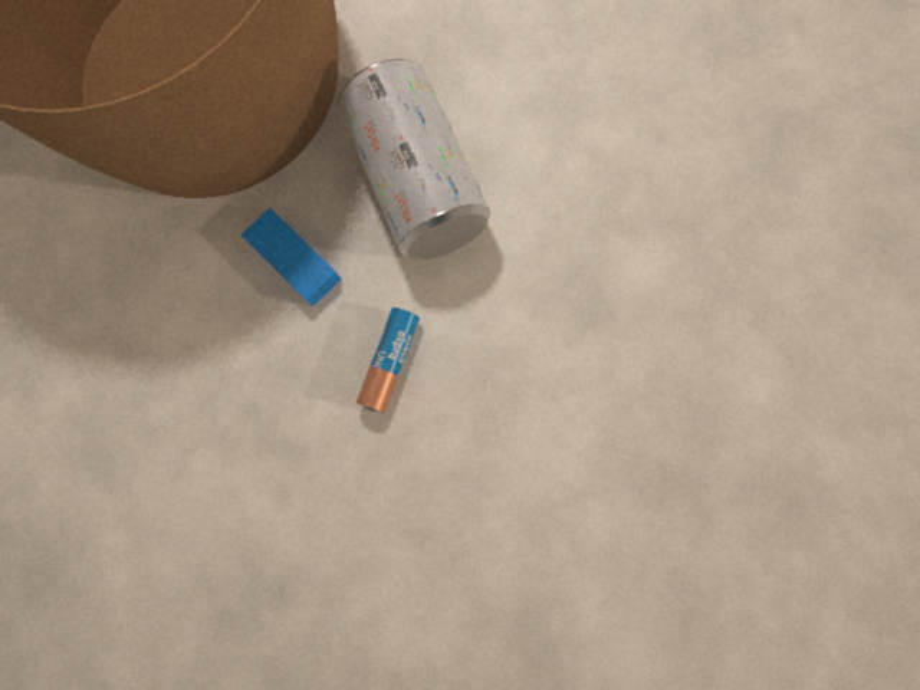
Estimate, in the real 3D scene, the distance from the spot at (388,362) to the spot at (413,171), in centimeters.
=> 12.5
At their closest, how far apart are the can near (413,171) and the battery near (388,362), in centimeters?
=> 3.5
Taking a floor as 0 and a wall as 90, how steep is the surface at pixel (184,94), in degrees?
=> 89
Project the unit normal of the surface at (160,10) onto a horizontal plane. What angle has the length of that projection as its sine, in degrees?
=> 0
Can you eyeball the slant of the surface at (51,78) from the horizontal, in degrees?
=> 79
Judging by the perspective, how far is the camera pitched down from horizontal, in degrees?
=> 78
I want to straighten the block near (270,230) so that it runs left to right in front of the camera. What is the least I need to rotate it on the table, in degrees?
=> 45
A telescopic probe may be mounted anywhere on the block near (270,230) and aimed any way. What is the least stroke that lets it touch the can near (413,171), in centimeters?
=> 4.8
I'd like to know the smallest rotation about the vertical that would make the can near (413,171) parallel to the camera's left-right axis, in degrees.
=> 67
